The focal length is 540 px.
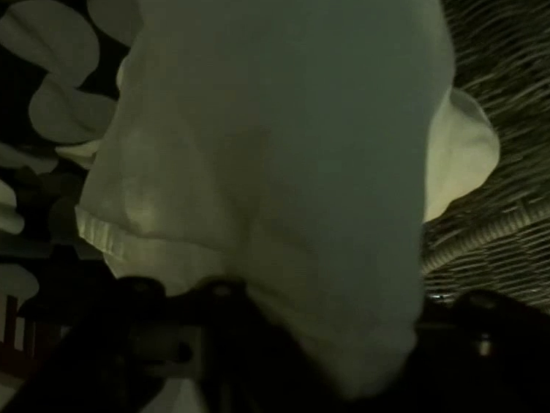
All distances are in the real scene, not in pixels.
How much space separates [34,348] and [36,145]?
30.23 inches

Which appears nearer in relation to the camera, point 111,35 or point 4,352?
point 111,35

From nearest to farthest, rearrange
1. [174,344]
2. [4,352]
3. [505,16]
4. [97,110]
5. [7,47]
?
[174,344]
[505,16]
[7,47]
[97,110]
[4,352]

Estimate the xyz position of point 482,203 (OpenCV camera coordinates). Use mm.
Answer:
(97, -2, 271)

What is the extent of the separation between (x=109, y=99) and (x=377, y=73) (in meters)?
0.438

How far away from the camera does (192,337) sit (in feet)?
0.382

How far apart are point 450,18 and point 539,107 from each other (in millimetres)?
80

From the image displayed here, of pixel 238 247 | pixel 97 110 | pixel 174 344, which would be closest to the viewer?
pixel 174 344

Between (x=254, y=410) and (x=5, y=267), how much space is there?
0.653 metres

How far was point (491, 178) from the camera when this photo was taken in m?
0.272

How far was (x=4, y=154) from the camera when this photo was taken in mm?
527

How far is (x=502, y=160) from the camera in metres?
0.271

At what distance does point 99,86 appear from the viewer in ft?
1.618

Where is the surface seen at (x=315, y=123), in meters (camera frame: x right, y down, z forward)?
(0.009, -0.019, 0.123)

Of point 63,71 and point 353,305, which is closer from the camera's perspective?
point 353,305

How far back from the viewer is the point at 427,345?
10.8cm

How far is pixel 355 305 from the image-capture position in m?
0.118

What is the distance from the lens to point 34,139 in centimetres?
52.5

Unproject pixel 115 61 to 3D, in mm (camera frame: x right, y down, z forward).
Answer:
(-143, -131, 467)

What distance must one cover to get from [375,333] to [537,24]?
246mm

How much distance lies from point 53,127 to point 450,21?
381 mm

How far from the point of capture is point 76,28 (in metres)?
0.426
